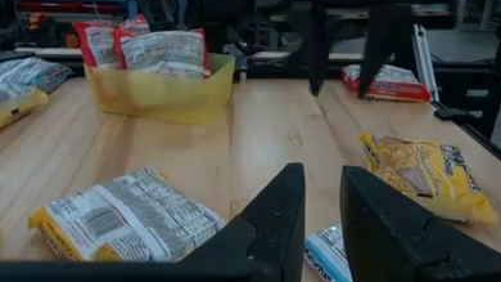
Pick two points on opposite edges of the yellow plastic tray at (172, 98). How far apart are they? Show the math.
Physical size ≈ 19.0 cm
Edge pixels: (95, 99), (232, 87)
Size in pixels = √((232 - 95)² + (99 - 87)²) = 138 px
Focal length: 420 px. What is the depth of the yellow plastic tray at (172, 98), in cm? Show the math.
Distance from the camera = focal length · physical size / size in pixels = 420 · 19.0 / 138 = 57.8 cm
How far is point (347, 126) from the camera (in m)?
0.594
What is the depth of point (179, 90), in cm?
54.6
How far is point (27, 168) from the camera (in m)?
0.439
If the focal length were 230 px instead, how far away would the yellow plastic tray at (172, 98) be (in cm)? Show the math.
Distance from the camera = focal length · physical size / size in pixels = 230 · 19.0 / 138 = 31.7 cm
